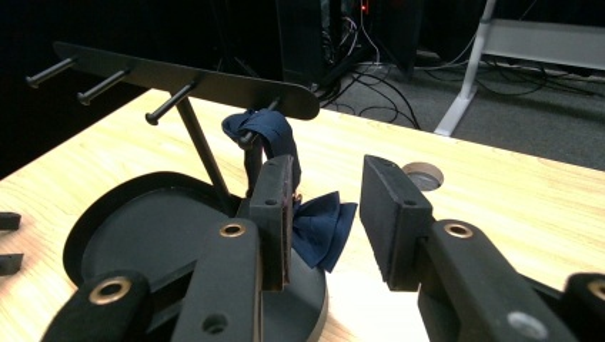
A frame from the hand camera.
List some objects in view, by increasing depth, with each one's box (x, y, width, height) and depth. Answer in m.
- navy blue bow tie: [223, 110, 134, 162]; 0.209 m
- black metal jewelry stand: [26, 43, 302, 298]; 0.271 m
- white metal desk leg: [435, 0, 60, 137]; 1.352 m

